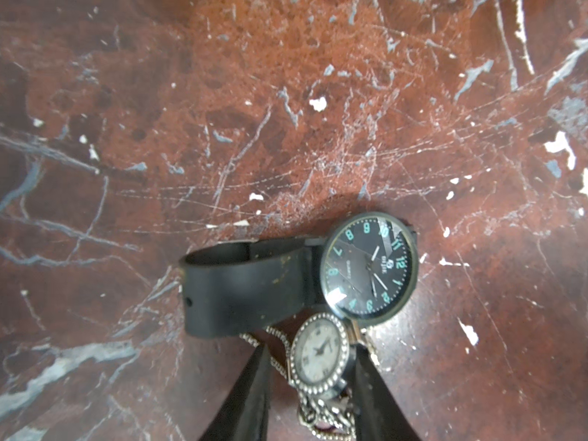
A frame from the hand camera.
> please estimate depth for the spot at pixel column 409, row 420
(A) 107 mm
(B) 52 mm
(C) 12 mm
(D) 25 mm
A
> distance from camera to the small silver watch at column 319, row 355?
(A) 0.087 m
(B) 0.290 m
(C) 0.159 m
A
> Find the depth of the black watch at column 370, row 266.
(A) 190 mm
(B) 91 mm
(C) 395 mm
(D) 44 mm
B
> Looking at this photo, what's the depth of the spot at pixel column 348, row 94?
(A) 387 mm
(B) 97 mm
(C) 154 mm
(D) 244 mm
B
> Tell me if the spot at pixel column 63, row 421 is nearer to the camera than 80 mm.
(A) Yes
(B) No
B
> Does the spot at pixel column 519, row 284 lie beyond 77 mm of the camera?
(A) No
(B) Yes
B
